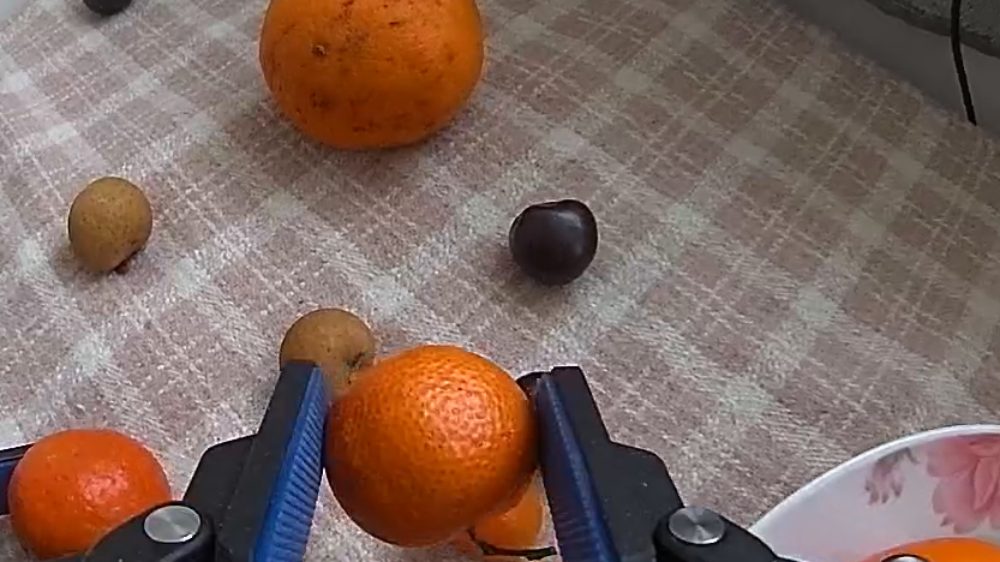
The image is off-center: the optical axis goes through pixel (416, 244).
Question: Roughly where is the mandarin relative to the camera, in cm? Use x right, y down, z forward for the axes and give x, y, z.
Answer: 0.1, 3.7, 10.9

